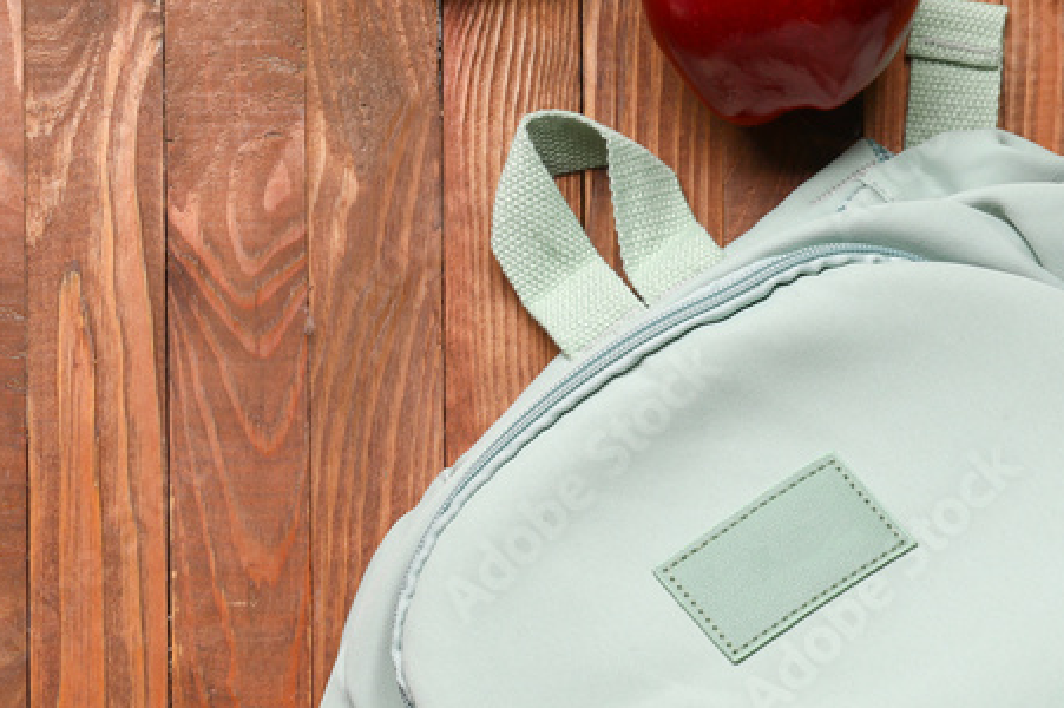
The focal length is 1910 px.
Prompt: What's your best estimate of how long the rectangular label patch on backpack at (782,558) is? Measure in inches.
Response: Roughly 2.3 in.

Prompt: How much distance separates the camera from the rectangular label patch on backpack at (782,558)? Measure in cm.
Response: It's about 50.5 cm away.

